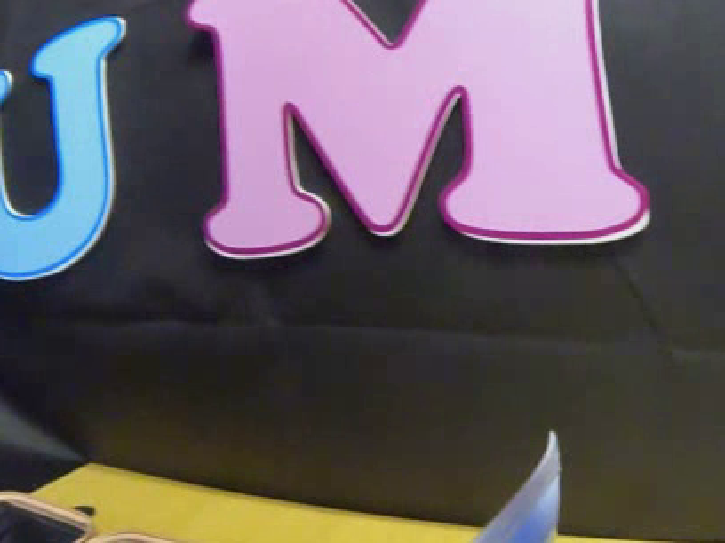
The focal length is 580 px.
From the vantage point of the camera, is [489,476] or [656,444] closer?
[656,444]

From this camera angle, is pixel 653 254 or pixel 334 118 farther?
pixel 334 118

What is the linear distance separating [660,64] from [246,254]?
0.37 metres

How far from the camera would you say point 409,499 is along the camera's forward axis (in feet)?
1.67

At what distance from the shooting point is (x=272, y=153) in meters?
0.45

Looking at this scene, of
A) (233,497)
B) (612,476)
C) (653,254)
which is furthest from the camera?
(233,497)

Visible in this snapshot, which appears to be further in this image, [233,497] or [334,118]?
[233,497]

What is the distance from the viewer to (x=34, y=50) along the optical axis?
0.52m

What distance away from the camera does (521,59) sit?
379mm

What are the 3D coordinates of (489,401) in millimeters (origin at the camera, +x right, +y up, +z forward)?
(104, -120, 447)

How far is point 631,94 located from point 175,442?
0.59 metres

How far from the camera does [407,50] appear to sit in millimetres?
404

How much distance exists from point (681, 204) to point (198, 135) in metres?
0.39

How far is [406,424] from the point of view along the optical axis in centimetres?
48.2

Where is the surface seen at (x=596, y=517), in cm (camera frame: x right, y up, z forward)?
(21.4, -24.6, 44.0)

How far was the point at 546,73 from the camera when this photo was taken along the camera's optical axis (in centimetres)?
37.5

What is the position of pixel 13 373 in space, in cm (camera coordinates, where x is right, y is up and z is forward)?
(-47.7, -12.1, 66.1)

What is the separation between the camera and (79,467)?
705 millimetres

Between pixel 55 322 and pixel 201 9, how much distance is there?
40.9cm

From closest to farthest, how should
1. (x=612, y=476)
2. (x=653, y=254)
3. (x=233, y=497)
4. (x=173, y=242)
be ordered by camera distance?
(x=653, y=254)
(x=612, y=476)
(x=173, y=242)
(x=233, y=497)

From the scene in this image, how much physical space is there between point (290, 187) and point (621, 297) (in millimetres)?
270

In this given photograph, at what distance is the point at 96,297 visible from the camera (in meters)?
0.56

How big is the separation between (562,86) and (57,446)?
779 millimetres
